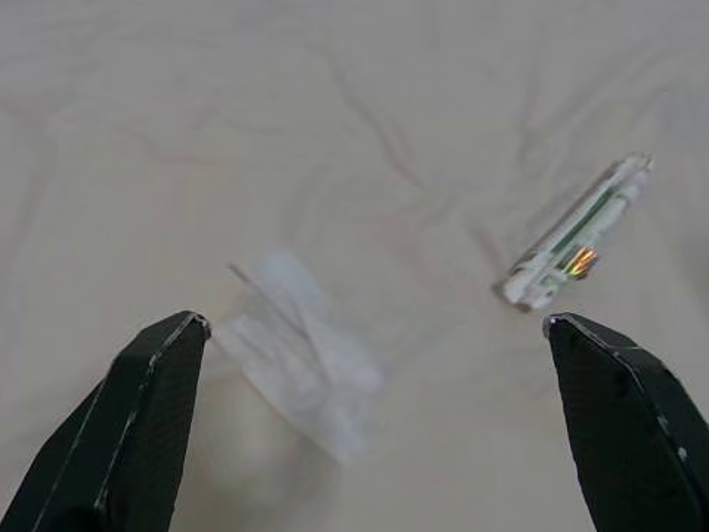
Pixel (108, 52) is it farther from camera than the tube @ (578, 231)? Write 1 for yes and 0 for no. 1
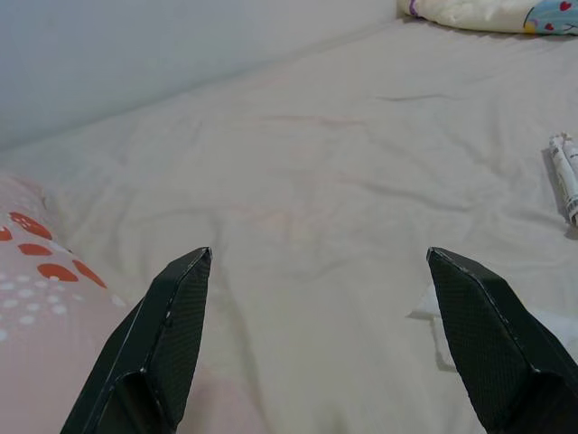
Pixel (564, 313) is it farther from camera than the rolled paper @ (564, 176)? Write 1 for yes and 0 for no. 0
